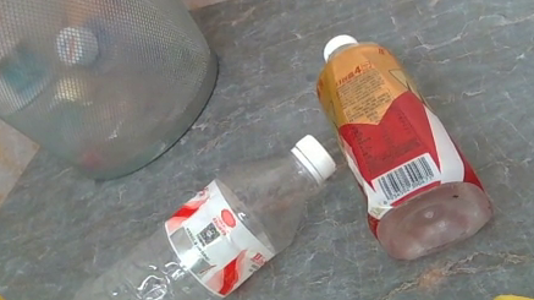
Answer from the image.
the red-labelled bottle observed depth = 247 millimeters
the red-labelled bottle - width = 56 millimeters
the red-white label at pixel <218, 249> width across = 47 millimeters
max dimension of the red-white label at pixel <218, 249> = 66 millimeters
